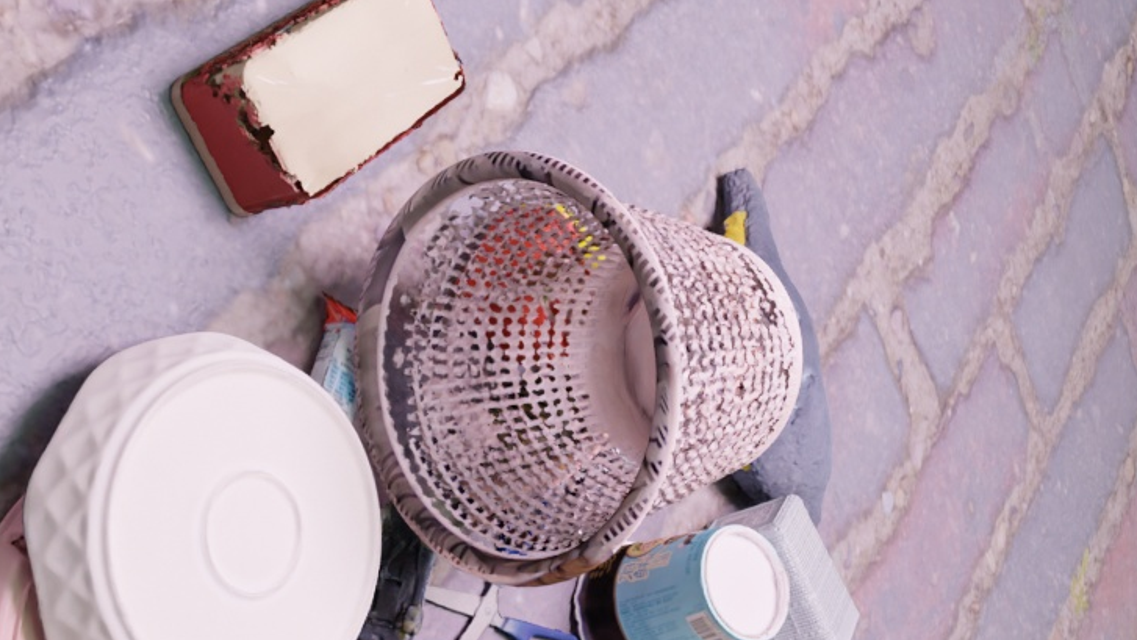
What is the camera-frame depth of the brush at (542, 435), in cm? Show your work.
Edge pixels: (530, 356), (530, 542)
Actual size across the view ≈ 12.2 cm
Size in pixels = 542 - 356 = 186 px
Focal length ≈ 1440 px
Distance from the camera = focal length * actual size / size in pixels = 1440 * 12.2 / 186 = 94.5 cm
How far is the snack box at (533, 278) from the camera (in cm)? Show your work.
Edge pixels: (551, 202), (551, 360)
Actual size across the view ≈ 10.3 cm
Size in pixels = 360 - 202 = 158 px
Distance from the camera = focal length * actual size / size in pixels = 1440 * 10.3 / 158 = 93.9 cm
